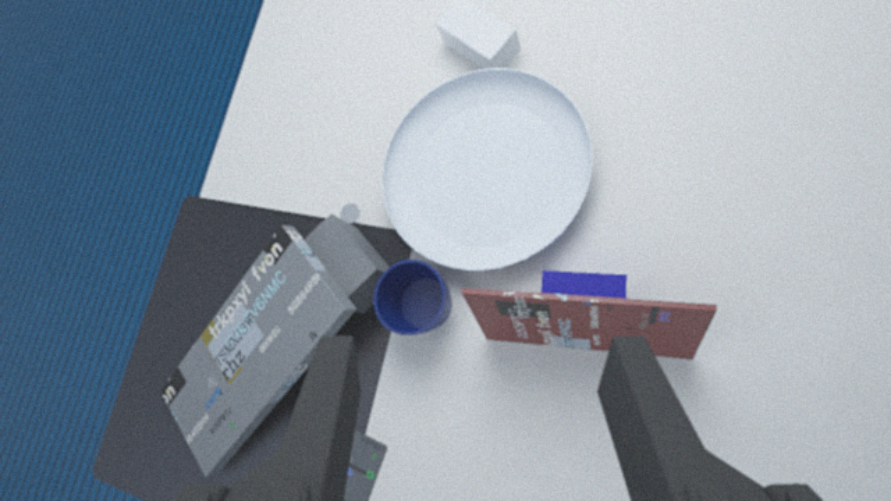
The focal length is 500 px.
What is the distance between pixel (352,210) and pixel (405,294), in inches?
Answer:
4.1
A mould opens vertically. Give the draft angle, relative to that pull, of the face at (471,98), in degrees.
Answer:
68
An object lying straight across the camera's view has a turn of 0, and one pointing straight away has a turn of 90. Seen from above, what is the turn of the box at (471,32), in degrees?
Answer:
44
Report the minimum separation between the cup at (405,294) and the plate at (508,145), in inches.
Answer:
0.3
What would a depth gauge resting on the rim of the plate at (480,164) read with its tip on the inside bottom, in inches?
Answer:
0.8
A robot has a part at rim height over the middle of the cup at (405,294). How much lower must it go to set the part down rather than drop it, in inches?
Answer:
1.5
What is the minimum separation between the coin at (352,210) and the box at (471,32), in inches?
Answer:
7.0
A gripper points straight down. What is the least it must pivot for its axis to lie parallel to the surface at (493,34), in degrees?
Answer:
90
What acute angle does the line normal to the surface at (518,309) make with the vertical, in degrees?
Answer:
74
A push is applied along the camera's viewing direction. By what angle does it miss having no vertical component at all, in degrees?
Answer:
68
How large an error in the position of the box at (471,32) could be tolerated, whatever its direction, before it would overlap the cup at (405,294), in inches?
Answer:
7.5
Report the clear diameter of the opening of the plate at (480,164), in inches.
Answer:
7.1
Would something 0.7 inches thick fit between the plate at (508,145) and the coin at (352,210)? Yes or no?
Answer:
yes
